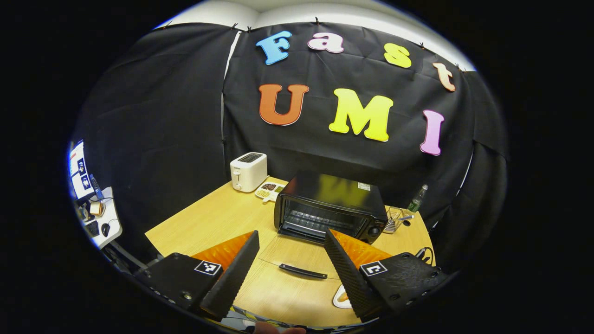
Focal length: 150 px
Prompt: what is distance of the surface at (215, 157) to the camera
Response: 86.6 cm

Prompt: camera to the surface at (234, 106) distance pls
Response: 76.3 cm

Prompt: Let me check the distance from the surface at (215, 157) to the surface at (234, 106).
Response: 38.8 cm

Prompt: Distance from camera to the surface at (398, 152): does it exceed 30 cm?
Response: yes

